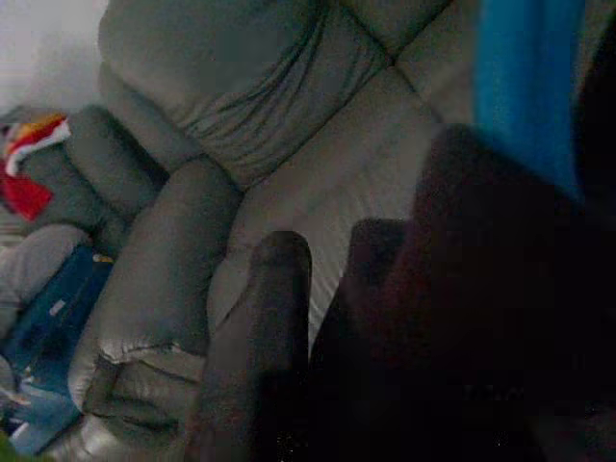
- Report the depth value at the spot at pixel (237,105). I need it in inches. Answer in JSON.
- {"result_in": 35.8}
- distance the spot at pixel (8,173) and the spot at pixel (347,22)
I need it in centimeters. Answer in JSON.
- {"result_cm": 113.4}
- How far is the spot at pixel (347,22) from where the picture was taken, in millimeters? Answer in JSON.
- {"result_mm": 846}
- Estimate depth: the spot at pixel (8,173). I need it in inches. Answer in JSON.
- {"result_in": 48.2}
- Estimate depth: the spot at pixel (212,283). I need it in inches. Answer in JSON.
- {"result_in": 30.1}
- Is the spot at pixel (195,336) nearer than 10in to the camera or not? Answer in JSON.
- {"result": false}
